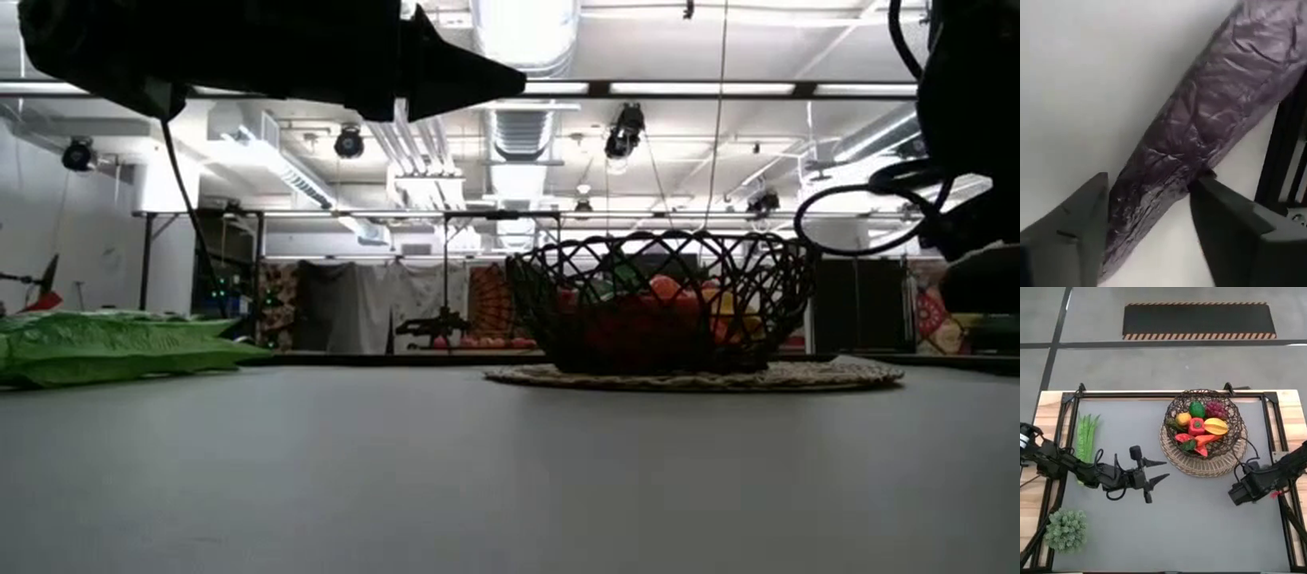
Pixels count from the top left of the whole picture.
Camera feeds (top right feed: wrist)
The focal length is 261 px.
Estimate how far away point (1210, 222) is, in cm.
8.3
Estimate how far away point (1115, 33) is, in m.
0.095
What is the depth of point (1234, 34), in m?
0.078
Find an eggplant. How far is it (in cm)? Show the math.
Position in the image: (1211, 120)
Opposite edges: (1166, 101), (1228, 151)
Span in pixels = sqrt((1228 - 1166)**2 + (151 - 101)**2) = 80 px
Actual span ~ 2.8 cm
Distance from the camera = focal length * actual span / span in pixels = 261 * 2.8 / 80 = 9.1 cm
